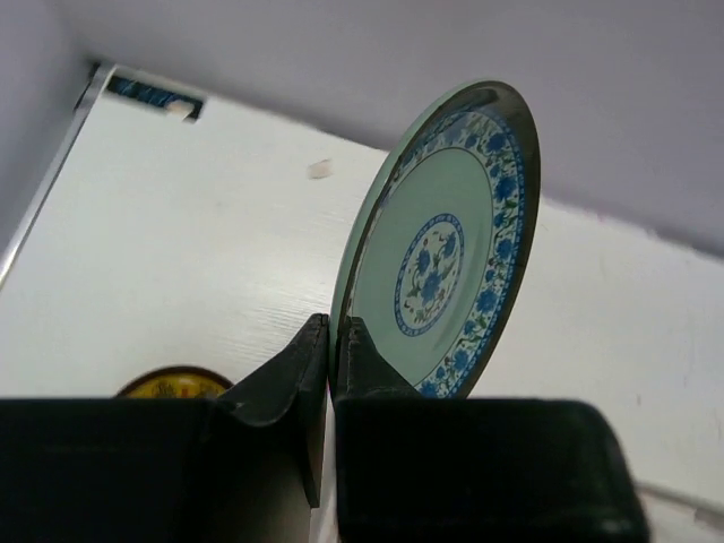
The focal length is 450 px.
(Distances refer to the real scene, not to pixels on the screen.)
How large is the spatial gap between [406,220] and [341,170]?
39.0 cm

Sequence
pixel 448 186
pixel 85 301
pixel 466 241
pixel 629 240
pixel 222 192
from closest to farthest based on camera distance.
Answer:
1. pixel 448 186
2. pixel 466 241
3. pixel 85 301
4. pixel 222 192
5. pixel 629 240

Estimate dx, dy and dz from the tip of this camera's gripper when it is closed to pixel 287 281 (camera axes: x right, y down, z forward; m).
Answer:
(-0.067, -0.011, 0.339)

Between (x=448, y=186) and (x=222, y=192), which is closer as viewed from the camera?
(x=448, y=186)

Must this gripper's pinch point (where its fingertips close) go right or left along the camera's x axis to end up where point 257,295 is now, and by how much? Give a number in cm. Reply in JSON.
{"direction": "left", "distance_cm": 9.8}

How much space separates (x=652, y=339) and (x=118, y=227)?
2.111ft

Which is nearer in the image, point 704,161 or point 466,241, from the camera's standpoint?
point 466,241

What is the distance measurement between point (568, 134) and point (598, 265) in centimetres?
18.6

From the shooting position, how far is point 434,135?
0.15m

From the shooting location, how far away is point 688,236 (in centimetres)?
58.9

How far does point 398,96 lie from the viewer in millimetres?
481

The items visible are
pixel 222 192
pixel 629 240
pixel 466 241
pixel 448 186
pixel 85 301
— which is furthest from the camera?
pixel 629 240

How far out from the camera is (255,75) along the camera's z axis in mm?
501

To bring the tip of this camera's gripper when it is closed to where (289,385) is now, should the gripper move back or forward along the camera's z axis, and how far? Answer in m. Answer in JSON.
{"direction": "back", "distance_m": 0.063}

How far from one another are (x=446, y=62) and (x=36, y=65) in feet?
1.39

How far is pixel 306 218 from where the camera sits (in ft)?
1.68

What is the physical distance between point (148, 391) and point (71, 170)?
25.9 centimetres

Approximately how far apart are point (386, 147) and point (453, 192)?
40.9cm

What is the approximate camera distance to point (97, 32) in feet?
1.61

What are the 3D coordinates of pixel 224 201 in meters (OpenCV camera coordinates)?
(-0.145, -0.083, 0.499)

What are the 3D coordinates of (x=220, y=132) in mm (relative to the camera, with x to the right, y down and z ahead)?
(-157, -168, 520)

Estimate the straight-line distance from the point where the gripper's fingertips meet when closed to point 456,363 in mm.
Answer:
92

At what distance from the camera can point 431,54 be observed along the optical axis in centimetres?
42.0

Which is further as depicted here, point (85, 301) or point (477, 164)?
point (85, 301)

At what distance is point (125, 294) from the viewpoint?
454mm

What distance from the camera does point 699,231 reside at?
1.882 ft

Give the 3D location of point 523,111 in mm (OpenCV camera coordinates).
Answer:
(65, -63, 169)
